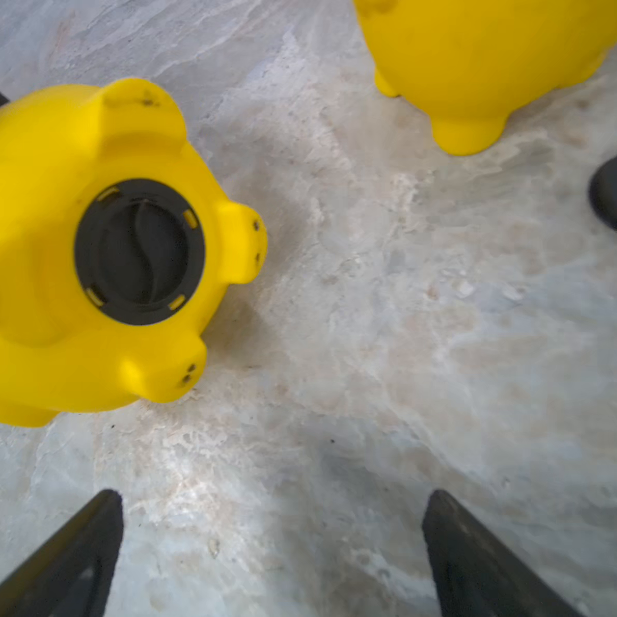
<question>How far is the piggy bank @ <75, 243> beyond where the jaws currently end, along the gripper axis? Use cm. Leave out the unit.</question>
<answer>3.5</answer>
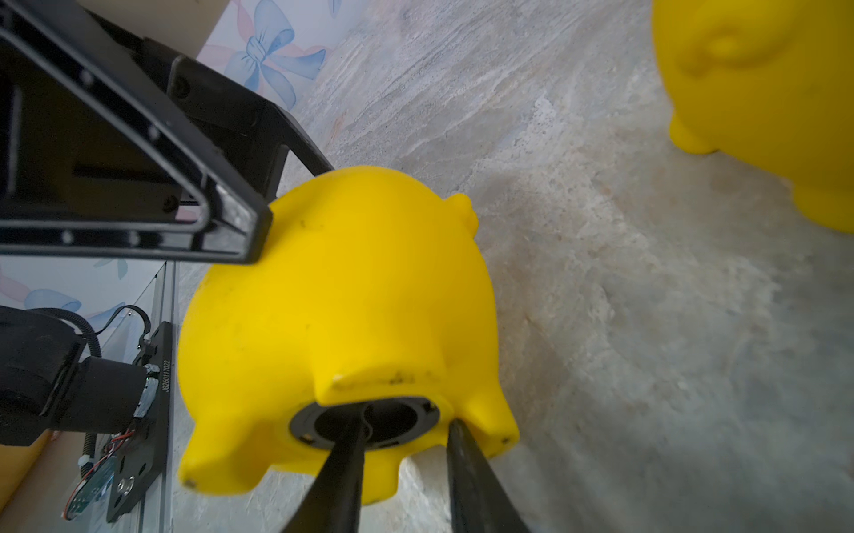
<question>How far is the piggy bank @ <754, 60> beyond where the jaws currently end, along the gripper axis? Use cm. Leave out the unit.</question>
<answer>1.4</answer>
